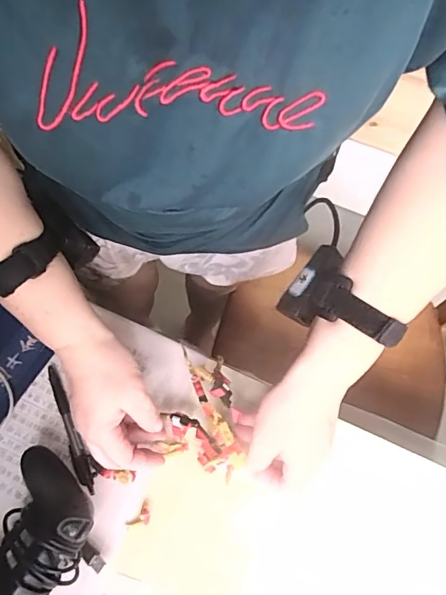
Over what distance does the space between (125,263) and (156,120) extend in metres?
0.381

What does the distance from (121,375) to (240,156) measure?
0.643ft

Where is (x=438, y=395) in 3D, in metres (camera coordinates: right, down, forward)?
(0.383, 0.183, 0.866)

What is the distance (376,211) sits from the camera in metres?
0.352

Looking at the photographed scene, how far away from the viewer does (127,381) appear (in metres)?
0.381

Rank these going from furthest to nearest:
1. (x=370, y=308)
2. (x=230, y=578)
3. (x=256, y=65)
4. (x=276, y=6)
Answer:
1. (x=230, y=578)
2. (x=370, y=308)
3. (x=256, y=65)
4. (x=276, y=6)

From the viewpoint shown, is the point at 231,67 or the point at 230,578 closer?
the point at 231,67

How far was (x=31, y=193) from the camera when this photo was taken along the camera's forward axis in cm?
39.1

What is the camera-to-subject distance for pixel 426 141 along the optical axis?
322 mm

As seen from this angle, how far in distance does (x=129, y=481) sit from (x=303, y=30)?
1.267 feet

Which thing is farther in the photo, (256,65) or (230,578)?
(230,578)

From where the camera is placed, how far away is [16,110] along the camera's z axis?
0.277m

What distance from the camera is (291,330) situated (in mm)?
877

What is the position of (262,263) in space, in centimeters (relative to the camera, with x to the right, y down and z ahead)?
(5.1, -4.3, 67.6)

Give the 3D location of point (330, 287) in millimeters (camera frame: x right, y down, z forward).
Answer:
(79, -5, 364)

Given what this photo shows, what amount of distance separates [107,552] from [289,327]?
0.553 meters

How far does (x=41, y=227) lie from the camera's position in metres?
0.379

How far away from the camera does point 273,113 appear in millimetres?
263

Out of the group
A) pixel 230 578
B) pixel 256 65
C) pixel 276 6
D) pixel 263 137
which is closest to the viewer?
pixel 276 6

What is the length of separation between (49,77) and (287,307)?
0.830 feet

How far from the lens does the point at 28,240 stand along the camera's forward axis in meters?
0.361

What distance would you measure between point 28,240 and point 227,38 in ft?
0.708
